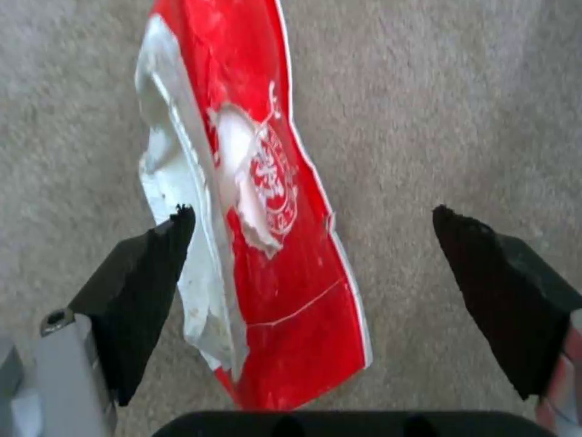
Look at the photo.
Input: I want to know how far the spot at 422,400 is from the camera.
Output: Around 172 millimeters.
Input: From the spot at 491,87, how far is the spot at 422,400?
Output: Around 171 millimeters.
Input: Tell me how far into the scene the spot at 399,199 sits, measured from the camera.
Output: Around 184 millimeters.
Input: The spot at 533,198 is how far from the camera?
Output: Around 208 millimeters.
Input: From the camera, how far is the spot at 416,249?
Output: Around 183 millimeters.
